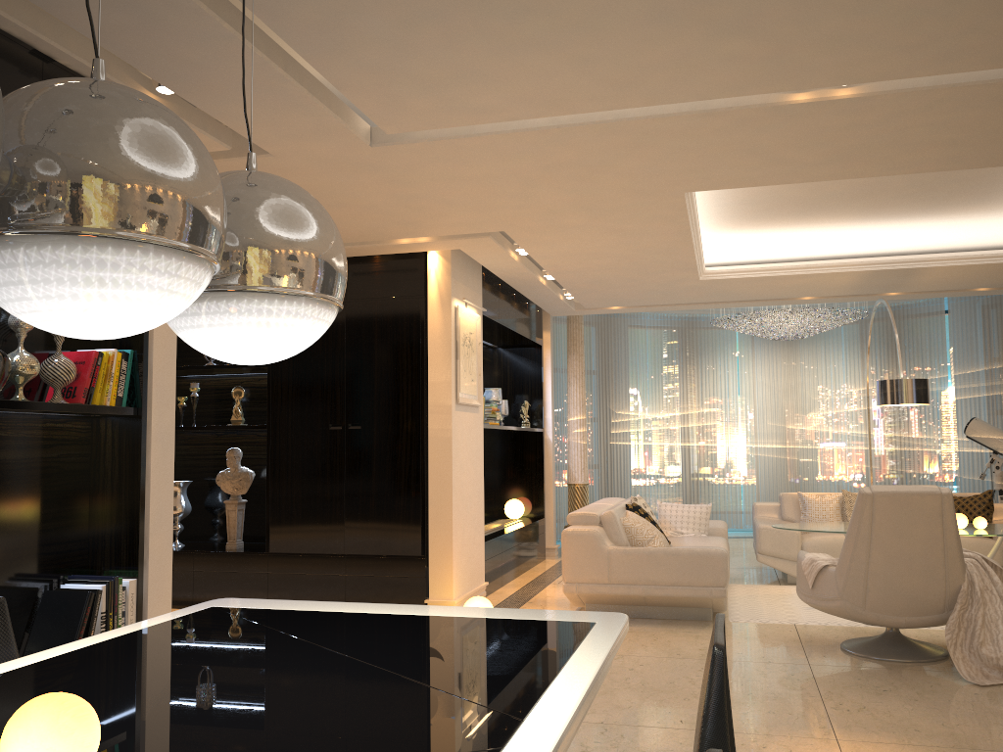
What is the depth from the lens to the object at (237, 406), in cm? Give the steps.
Edge pixels: (238, 385), (237, 425)
True span parallel to the image plane ~ 32.0 cm
Span in the image = sqrt((238 - 237)**2 + (425 - 385)**2) = 40 px
Focal length ~ 870 px
Distance = focal length * true span / span in the image = 870 * 32.0 / 40 = 696.0 cm
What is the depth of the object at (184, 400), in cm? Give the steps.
Edge pixels: (197, 382), (181, 427)
True span parallel to the image plane ~ 38.9 cm
Span in the image = sqrt((197 - 181)**2 + (427 - 382)**2) = 48 px
Distance = focal length * true span / span in the image = 870 * 38.9 / 48 = 705.1 cm
